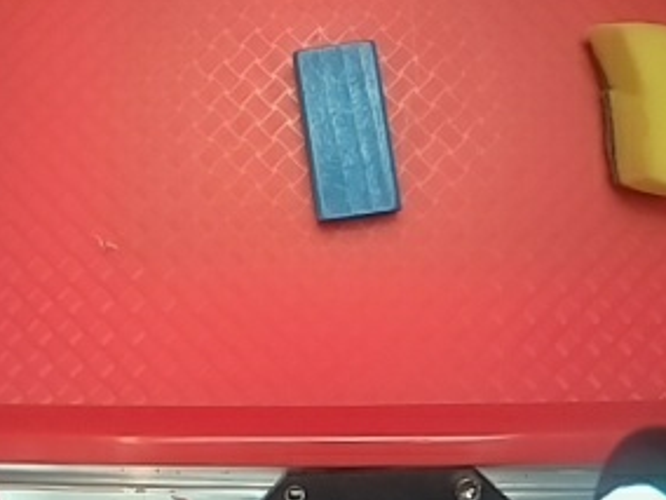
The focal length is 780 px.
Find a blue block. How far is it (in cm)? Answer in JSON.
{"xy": [348, 130], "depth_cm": 27.0}
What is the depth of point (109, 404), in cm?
27.5
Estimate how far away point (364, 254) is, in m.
0.280
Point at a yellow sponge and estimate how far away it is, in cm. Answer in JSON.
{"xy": [664, 109], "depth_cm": 25.1}
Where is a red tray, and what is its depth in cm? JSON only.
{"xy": [266, 411], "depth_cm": 27.3}
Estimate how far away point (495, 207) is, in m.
0.281
